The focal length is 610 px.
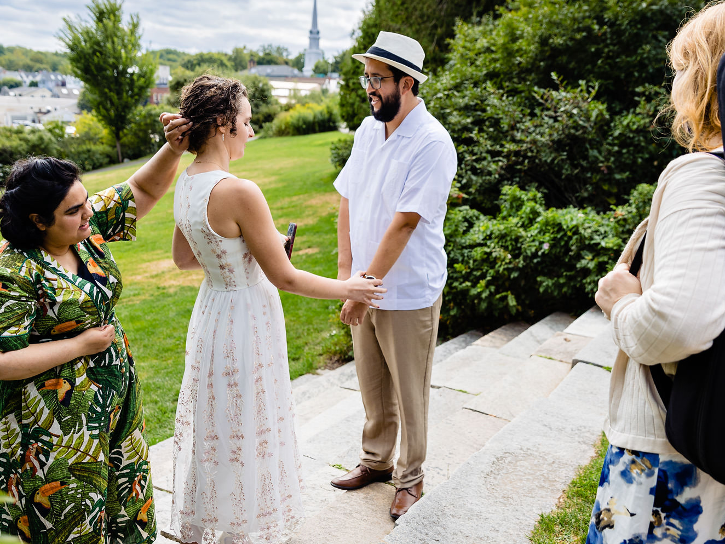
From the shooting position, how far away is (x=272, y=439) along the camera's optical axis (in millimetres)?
2607

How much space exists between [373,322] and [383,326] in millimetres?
86

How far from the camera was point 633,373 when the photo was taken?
1.59 m

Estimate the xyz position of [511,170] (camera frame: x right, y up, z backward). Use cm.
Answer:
(195, 132, -789)

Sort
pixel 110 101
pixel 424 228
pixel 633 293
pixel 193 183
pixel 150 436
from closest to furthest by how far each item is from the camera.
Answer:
1. pixel 633 293
2. pixel 193 183
3. pixel 424 228
4. pixel 150 436
5. pixel 110 101

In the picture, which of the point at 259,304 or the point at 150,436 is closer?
the point at 259,304

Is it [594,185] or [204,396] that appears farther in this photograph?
[594,185]

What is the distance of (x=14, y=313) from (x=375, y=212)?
1605 millimetres

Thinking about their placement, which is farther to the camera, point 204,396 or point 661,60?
point 661,60

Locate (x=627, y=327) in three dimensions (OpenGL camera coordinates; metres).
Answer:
(0.63, -0.13, -1.42)

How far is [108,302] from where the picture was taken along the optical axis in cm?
248

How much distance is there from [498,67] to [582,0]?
1444 mm

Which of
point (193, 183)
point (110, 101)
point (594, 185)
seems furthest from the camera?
point (110, 101)

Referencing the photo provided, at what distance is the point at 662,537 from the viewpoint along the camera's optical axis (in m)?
1.52

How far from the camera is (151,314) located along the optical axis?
8.39 meters

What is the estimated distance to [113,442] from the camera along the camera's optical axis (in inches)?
102

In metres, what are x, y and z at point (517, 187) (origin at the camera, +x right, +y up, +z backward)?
(1.86, 1.01, -7.19)

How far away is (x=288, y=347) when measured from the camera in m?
7.03

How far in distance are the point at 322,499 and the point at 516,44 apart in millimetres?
7669

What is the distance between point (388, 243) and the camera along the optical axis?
2868 mm

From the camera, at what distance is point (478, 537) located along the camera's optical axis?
8.38 feet

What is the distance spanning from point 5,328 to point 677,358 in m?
2.07

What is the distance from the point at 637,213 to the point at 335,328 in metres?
3.51
